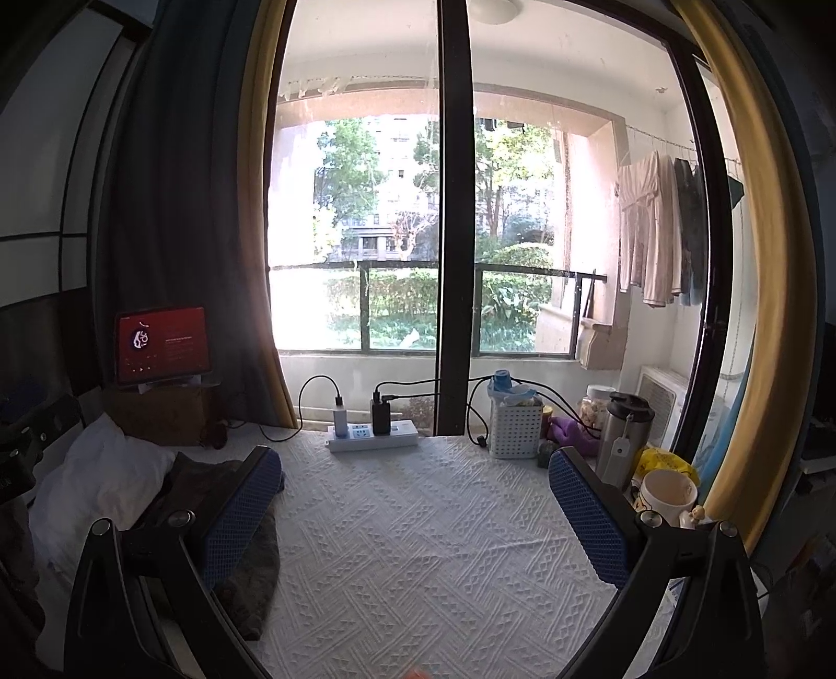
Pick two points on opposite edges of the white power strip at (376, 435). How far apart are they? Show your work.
Actual size ≈ 18.7 cm
Edge pixels: (328, 439), (417, 432)
Apparent size = √((417 − 328)² + (439 − 432)²) = 89 px
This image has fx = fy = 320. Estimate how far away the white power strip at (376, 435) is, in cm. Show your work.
Depth = focal length × actual size ÷ apparent size = 320 × 18.7 ÷ 89 = 67.2 cm
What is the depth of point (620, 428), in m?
0.411
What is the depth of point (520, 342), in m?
2.221
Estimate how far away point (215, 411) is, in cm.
63.5
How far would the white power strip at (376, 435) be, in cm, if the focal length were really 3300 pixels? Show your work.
Depth = focal length × actual size ÷ apparent size = 3300 × 18.7 ÷ 89 = 693.4 cm
